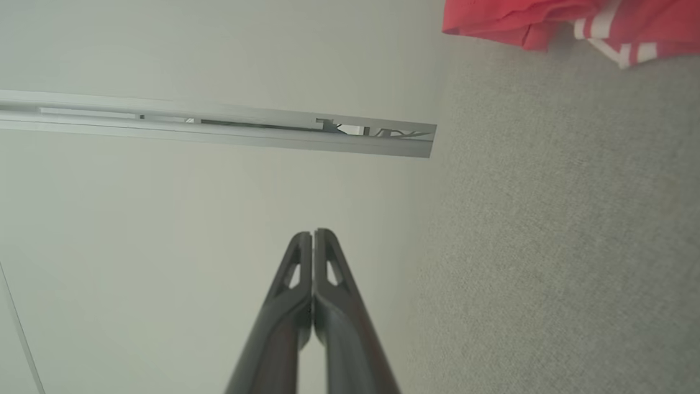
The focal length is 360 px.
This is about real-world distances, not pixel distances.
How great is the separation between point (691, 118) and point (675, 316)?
2.89 inches

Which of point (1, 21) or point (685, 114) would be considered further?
point (1, 21)

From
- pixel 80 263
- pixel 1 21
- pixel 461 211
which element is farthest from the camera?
pixel 80 263

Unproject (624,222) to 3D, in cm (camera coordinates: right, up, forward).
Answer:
(11.7, -1.1, 16.2)

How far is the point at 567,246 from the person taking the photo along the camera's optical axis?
0.622 ft

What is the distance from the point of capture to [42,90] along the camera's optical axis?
63.1 centimetres

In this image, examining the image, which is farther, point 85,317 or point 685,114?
point 85,317

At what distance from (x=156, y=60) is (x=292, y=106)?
266 mm

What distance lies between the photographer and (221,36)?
2.082 ft

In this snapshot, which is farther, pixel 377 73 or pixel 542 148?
pixel 377 73

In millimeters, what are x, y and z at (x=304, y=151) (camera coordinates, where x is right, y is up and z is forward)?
(-93, 93, 724)

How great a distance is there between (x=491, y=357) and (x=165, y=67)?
691 mm

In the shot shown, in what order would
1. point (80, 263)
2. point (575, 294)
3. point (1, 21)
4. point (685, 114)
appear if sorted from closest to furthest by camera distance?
point (685, 114) < point (575, 294) < point (1, 21) < point (80, 263)

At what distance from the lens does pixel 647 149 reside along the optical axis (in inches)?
6.14

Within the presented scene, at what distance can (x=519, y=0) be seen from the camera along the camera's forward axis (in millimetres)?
199

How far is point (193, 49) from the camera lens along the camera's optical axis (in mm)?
636

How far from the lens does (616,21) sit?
0.178 metres

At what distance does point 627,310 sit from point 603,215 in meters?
0.043

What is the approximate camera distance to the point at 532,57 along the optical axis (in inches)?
9.37

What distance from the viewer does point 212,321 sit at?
813 millimetres

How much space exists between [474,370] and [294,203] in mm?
548

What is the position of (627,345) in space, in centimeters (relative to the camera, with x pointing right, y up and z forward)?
(11.4, -6.1, 15.3)

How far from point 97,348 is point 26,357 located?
0.190 metres
